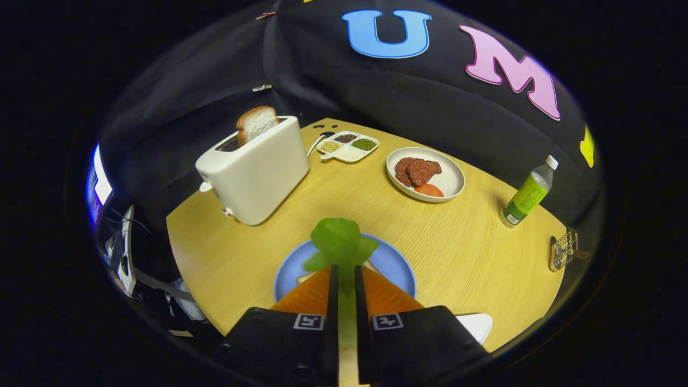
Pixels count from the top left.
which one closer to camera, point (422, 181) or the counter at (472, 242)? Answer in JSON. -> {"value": "counter at (472, 242)"}
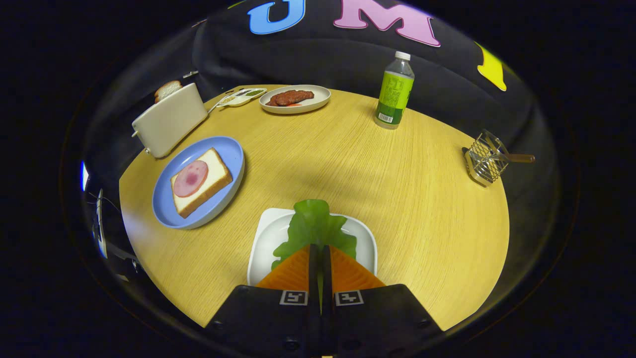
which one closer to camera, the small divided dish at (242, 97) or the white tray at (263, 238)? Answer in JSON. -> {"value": "white tray"}
